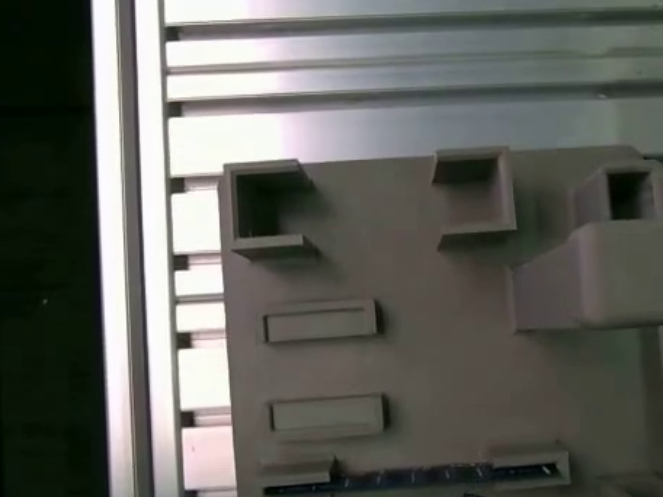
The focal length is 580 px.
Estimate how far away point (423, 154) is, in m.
0.297
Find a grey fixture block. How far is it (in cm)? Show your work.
Position in the image: (428, 401)
Opposite edges: (230, 377), (657, 350)
Size in the image = √((657 - 230)² + (377 - 350)²) = 428 px
Physical size ≈ 21.6 cm
Distance from the camera = focal length · physical size / size in the image = 580 · 21.6 / 428 = 29.3 cm
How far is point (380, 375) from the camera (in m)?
0.287
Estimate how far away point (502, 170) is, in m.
0.254
